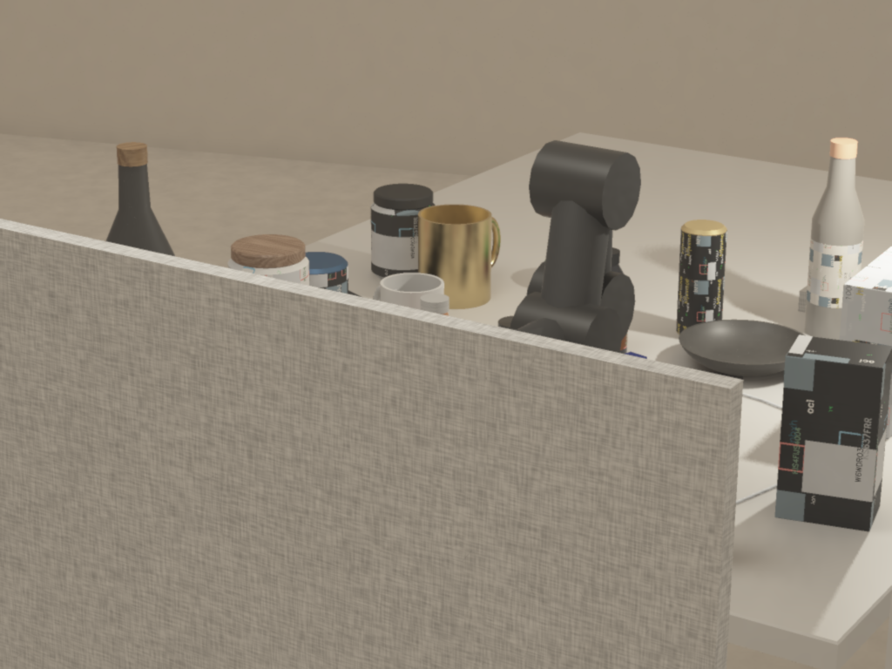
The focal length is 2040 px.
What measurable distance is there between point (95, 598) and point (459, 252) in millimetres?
822

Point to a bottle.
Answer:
[834, 243]

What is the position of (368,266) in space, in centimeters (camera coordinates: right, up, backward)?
(-10.0, 8.8, -263.5)

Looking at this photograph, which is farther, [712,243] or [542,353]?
[712,243]

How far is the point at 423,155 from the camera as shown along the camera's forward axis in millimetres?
5676

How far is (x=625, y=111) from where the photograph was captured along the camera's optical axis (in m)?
5.459

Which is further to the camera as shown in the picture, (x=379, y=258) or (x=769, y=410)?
(x=379, y=258)

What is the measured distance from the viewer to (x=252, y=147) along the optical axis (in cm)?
582.8

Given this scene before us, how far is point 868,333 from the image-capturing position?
2.075 m

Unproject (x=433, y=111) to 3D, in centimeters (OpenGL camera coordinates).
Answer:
(-3.5, 61.3, -562.6)

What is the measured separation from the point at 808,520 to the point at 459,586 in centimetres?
49.1

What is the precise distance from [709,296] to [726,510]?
3.201 feet

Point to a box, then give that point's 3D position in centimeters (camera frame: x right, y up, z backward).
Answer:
(833, 432), at (35.4, -9.0, -186.9)

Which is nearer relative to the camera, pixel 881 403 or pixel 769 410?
pixel 881 403

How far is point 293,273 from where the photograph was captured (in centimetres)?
218.4

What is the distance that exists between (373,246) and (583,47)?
2971mm

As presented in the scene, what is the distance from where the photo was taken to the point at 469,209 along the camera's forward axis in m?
2.519

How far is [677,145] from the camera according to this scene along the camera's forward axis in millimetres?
5447

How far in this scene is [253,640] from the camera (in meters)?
1.677
